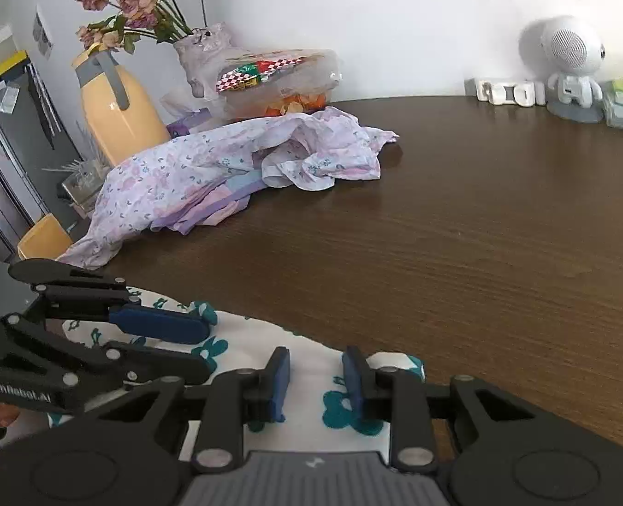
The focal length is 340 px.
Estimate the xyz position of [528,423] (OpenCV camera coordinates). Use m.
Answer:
(0.047, 0.036, 0.057)

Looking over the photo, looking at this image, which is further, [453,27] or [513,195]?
[453,27]

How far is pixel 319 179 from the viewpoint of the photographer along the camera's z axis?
336 mm

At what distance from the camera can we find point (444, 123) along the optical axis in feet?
1.287

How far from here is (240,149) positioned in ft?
1.275

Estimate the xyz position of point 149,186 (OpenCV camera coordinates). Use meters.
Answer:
(-0.220, -0.094, 0.429)

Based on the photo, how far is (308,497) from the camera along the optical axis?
1.68 inches

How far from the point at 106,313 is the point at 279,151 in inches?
10.74

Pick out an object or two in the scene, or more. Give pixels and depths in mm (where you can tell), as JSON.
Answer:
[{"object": "brown table", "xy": [501, 262], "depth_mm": 198}, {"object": "yellow jug", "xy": [119, 110], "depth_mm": 540}, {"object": "flower vase", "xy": [206, 54]}]

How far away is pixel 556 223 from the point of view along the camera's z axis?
0.204m

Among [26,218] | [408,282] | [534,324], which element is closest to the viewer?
[534,324]

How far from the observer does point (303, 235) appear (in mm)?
295

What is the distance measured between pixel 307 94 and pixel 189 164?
9.52 inches

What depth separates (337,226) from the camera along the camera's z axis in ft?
0.944

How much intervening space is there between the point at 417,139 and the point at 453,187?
0.404 feet

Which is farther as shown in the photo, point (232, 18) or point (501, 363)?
point (232, 18)

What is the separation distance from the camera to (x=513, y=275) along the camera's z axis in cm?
18.6

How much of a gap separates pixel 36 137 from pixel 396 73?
2.791 m
